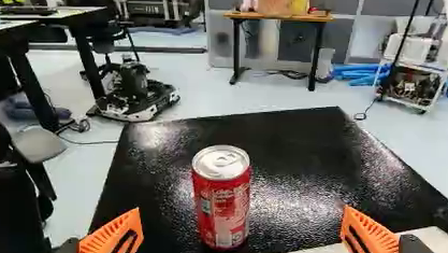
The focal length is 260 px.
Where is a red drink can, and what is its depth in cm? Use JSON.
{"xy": [222, 202], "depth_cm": 23.8}
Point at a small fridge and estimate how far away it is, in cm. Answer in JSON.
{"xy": [317, 143], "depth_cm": 46.0}
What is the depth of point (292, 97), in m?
2.730
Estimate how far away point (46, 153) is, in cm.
68.3
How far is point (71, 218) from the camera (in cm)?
133.5
